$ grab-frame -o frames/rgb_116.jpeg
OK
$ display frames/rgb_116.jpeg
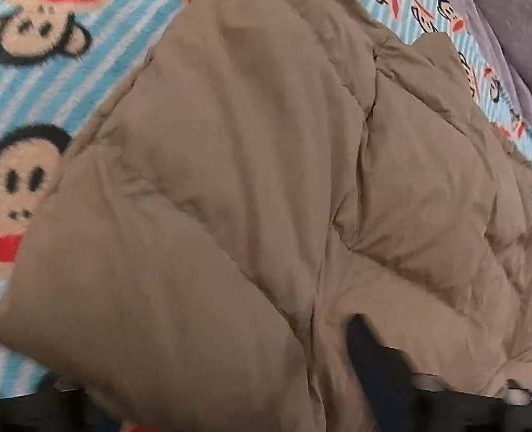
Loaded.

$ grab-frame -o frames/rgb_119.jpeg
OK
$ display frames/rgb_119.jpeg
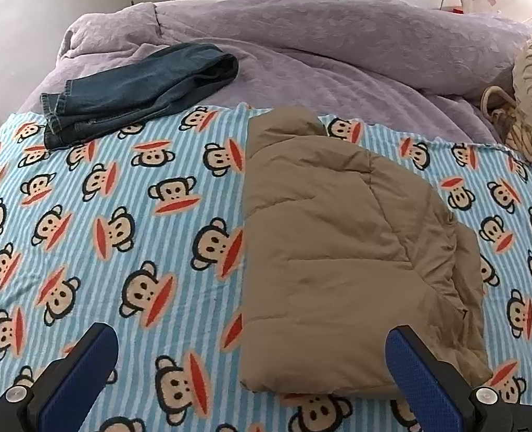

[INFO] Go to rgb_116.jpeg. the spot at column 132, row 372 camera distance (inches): 3.2
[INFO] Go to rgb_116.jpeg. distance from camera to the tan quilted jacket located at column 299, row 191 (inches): 5.2
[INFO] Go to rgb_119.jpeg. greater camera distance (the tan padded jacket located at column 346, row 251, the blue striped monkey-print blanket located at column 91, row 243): blue striped monkey-print blanket
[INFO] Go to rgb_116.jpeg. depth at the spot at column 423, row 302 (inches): 7.0
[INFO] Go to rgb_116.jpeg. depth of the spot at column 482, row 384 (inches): 7.0
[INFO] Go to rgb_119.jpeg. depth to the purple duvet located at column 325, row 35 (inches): 30.8
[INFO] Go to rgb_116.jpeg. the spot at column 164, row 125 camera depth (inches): 4.2
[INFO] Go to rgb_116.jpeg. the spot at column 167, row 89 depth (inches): 4.4
